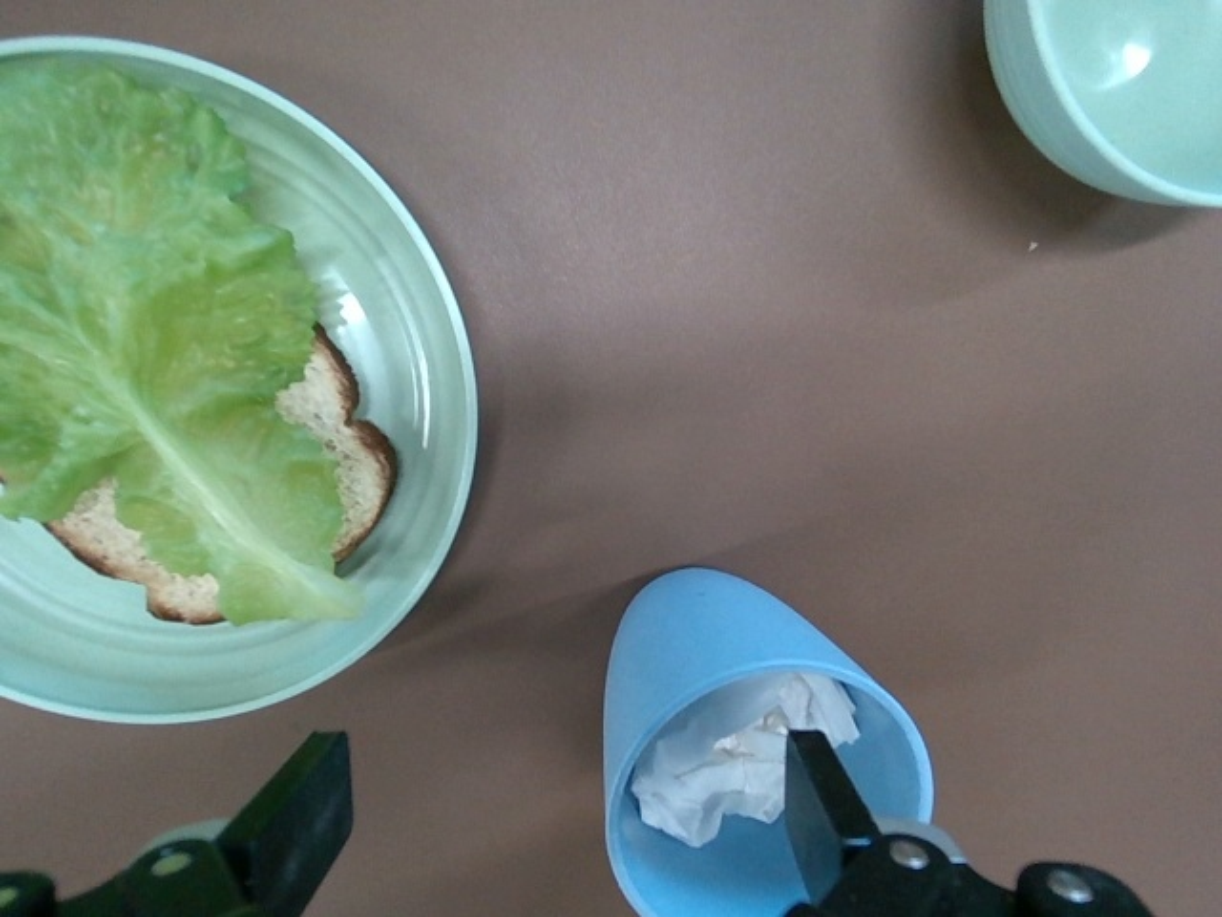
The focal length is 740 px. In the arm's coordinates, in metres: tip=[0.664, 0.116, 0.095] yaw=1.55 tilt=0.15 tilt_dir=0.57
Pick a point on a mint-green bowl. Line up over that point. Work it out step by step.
Mint-green bowl: at (1110, 85)
Where the gripper would land: (563, 580)
Gap right in the picture ~ 0.182 m
Gap up in the picture ~ 0.164 m
Picture right, in the arm's axes = (cos(yaw), sin(yaw)) = (cos(1.55), sin(1.55)) = (0.021, 1.000)
Picture up, in the arm's axes = (-sin(yaw), cos(yaw)) = (-1.000, 0.021)
Move = gap right * picture right + gap up * picture up = 0.182 * (0.021, 1.000) + 0.164 * (-1.000, 0.021) = (-0.160, 0.185) m
New position = tip + move = (0.664, 0.116) + (-0.160, 0.185) = (0.504, 0.301) m
Length of the move = sqrt((-0.160)**2 + 0.185**2) = 0.245 m
Already lined up (within 0.02 m)? 0.245 >= 0.02, so no
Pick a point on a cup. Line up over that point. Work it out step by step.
Cup: at (701, 629)
Where the gripper would land: (563, 580)
Gap right in the picture ~ 0.036 m
Gap up in the picture ~ 0.011 m (measured in the arm's xy plane; from this camera angle, the point appears below the landing spot)
Picture right, in the arm's axes = (cos(yaw), sin(yaw)) = (cos(1.55), sin(1.55)) = (0.021, 1.000)
Picture up, in the arm's axes = (-sin(yaw), cos(yaw)) = (-1.000, 0.021)
Move = gap right * picture right + gap up * picture up = 0.036 * (0.021, 1.000) + 0.011 * (-1.000, 0.021) = (-0.010, 0.036) m
New position = tip + move = (0.664, 0.116) + (-0.010, 0.036) = (0.654, 0.152) m
Length of the move = sqrt((-0.010)**2 + 0.036**2) = 0.037 m
Already lined up (within 0.02 m)? 0.037 >= 0.02, so no
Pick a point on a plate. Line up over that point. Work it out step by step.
Plate: at (86, 654)
Where the gripper would land: (563, 580)
Gap right in the picture ~ -0.156 m
Gap up in the picture ~ -0.011 m
Picture right, in the arm's axes = (cos(yaw), sin(yaw)) = (cos(1.55), sin(1.55)) = (0.021, 1.000)
Picture up, in the arm's axes = (-sin(yaw), cos(yaw)) = (-1.000, 0.021)
Move = gap right * picture right + gap up * picture up = -0.156 * (0.021, 1.000) + (-0.011) * (-1.000, 0.021) = (0.008, -0.156) m
New position = tip + move = (0.664, 0.116) + (0.008, -0.156) = (0.672, -0.040) m
Length of the move = sqrt(0.008**2 + (-0.156)**2) = 0.156 m
Already lined up (within 0.02 m)? 0.156 >= 0.02, so no
